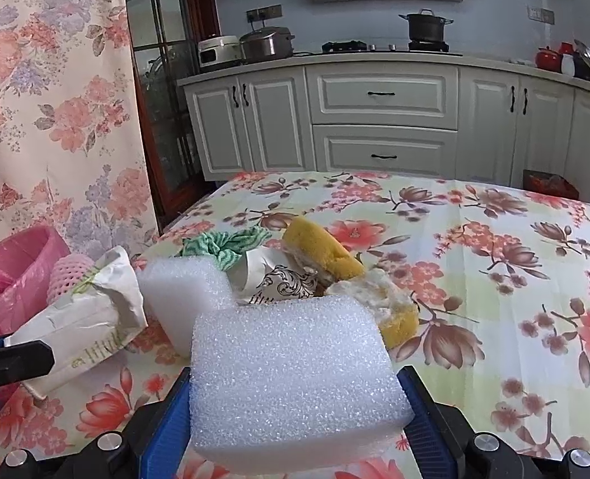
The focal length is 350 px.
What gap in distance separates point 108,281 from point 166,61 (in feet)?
7.64

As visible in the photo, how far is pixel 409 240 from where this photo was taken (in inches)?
14.25

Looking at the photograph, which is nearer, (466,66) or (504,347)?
(504,347)

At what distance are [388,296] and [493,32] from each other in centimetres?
210.5

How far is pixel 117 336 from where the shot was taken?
6.60 inches

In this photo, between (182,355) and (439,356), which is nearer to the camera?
(439,356)

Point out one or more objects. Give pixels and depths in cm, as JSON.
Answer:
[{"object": "white foam block", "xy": [291, 372], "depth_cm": 10.1}, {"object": "printed wrapper", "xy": [280, 282], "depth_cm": 27.5}, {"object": "floral tablecloth", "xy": [549, 366], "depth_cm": 19.5}]

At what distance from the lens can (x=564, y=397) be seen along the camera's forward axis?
17.0 cm

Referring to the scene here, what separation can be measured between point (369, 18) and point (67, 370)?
2.23m

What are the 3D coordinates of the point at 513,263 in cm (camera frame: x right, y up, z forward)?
(22.4, -1.7, 30.5)

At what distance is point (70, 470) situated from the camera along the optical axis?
58mm

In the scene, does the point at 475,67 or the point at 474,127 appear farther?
the point at 474,127

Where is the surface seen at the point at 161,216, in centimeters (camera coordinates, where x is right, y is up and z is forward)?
(-83.1, 15.9, 205.2)

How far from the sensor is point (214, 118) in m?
1.93

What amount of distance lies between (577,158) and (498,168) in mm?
425

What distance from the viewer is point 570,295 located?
0.25 m

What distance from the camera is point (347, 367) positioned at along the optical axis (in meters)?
0.10

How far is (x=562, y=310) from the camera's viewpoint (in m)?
0.24
